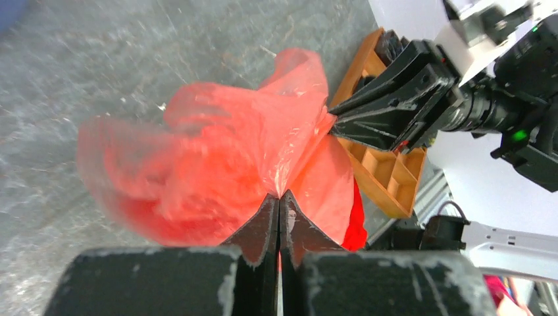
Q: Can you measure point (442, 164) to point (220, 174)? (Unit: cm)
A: 78.0 centimetres
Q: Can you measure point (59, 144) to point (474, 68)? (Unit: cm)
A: 40.8 centimetres
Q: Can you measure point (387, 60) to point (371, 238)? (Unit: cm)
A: 37.7 centimetres
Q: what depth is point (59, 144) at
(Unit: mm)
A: 305 millimetres
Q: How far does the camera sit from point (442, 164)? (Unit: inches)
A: 31.0 inches
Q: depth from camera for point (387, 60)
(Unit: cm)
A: 61.1 centimetres
